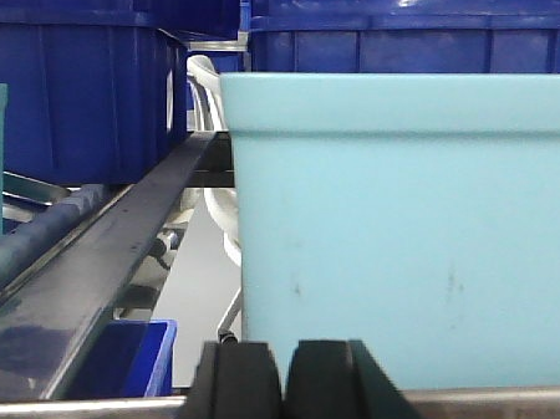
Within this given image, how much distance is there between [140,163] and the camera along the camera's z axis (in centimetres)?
62.3

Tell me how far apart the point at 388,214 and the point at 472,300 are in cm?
4.2

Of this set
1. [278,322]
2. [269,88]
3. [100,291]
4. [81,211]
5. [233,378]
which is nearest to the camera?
[233,378]

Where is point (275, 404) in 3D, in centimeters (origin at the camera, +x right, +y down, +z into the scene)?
(-0.1, 3.1, 9.6)

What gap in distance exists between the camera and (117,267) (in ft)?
1.04

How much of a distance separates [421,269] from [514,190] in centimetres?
3.5

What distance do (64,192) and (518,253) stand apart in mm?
499

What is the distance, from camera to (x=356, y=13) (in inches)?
25.12

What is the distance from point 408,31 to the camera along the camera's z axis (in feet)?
2.10

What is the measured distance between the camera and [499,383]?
196 millimetres

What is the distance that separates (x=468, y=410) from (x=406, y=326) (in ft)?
0.10

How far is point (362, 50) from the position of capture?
2.110 feet

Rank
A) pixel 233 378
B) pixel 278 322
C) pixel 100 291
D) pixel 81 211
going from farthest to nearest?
pixel 81 211
pixel 100 291
pixel 278 322
pixel 233 378

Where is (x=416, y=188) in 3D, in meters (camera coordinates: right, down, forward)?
(0.039, -0.006, 0.175)

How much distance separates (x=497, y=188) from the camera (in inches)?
6.95

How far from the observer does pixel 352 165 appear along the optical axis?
0.564 ft

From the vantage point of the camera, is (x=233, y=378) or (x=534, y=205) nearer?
(x=233, y=378)

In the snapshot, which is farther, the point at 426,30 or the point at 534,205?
the point at 426,30

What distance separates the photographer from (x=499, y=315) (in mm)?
188

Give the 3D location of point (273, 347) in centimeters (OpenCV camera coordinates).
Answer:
(-0.3, 5.8, 25.8)

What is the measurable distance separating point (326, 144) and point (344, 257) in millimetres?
34

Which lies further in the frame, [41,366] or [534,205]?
[41,366]

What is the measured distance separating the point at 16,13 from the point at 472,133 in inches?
20.68
